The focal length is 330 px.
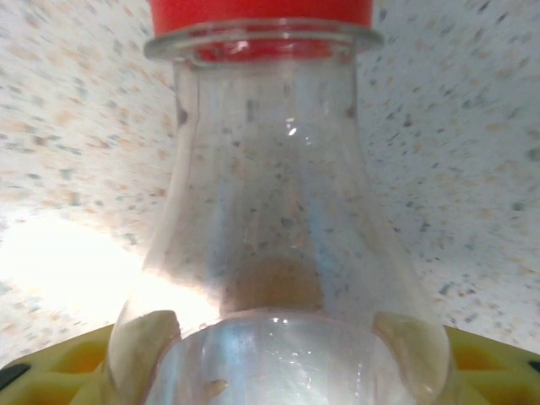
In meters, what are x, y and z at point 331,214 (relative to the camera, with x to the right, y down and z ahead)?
(0.020, 0.003, 0.109)

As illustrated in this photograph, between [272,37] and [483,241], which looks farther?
[483,241]

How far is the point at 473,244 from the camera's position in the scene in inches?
4.44

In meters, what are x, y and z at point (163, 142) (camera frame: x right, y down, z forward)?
(-0.034, -0.020, 0.104)

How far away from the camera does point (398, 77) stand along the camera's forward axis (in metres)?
0.10

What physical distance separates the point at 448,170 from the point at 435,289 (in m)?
0.04

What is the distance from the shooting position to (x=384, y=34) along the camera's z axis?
0.317 ft

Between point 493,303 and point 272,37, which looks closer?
point 272,37

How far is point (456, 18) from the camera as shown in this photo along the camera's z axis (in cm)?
9.6

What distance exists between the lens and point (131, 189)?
10.7cm

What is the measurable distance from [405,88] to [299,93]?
3.2cm

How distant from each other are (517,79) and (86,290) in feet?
0.52

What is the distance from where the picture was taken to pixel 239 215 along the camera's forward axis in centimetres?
10.8

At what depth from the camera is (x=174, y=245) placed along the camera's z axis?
11.1 centimetres

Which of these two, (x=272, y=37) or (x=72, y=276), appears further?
(x=72, y=276)

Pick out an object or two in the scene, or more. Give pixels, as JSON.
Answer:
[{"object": "red cap", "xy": [261, 13]}, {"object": "clear plastic bottle", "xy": [270, 194]}]

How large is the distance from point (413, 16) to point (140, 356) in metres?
0.11

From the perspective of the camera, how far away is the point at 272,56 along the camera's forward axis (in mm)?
96
